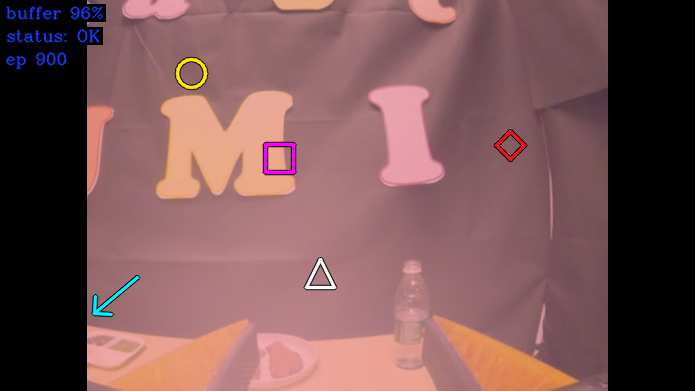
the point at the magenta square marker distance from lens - 0.800 metres
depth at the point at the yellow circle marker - 0.767 metres
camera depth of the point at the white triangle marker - 0.791 metres
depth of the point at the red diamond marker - 0.878 metres
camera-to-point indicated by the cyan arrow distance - 0.654 metres
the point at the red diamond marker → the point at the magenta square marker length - 0.645 metres
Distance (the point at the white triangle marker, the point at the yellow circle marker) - 0.678 metres
